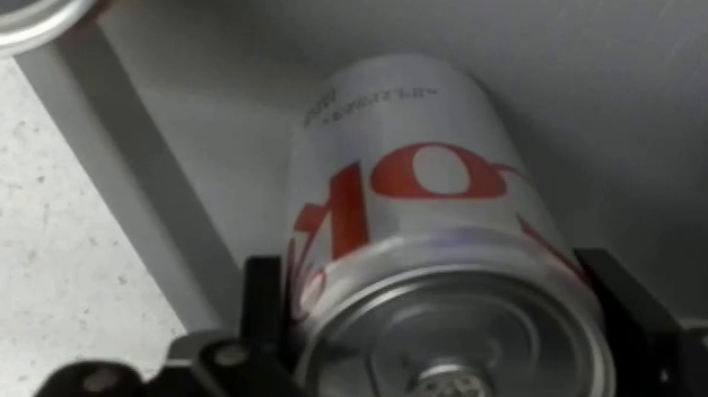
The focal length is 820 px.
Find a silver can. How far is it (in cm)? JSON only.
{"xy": [440, 297], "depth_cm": 13.7}
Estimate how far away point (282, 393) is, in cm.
10.9
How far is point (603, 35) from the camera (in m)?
0.220
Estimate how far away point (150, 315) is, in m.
0.277
